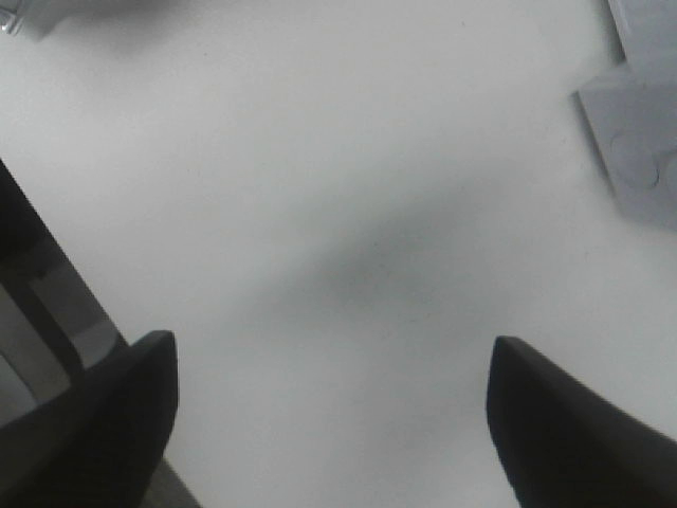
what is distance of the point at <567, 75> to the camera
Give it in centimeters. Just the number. 32.6
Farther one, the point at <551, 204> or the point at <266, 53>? point at <551, 204>
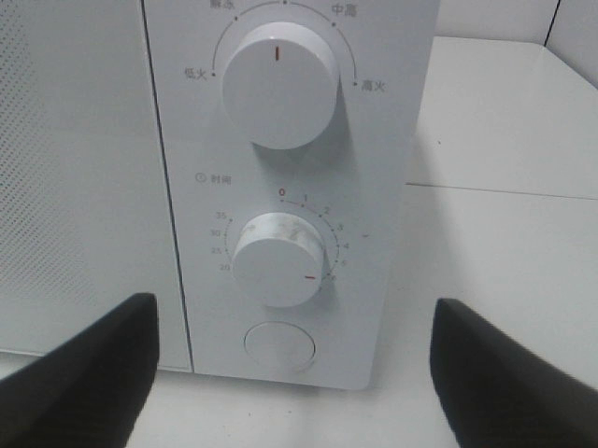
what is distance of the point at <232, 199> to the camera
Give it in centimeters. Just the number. 18.5
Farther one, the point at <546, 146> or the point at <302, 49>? point at <546, 146>
